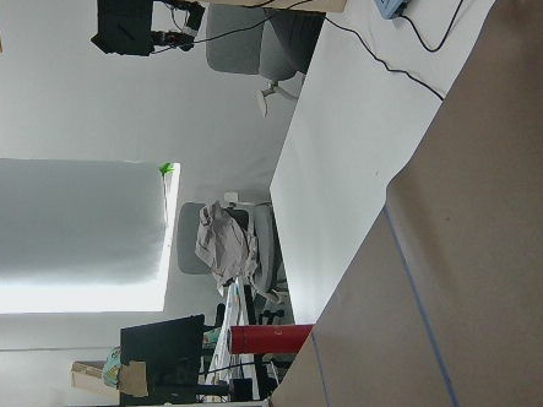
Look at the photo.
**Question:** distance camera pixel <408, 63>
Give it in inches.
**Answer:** 39.1 in

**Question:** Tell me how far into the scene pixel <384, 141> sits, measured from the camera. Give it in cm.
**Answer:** 108.1 cm

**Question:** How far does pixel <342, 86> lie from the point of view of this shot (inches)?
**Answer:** 50.4 in

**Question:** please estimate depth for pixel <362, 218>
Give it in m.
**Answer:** 1.180 m

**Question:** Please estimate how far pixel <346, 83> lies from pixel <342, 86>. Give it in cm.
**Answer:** 2.4 cm

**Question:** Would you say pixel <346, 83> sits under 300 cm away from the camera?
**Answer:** yes

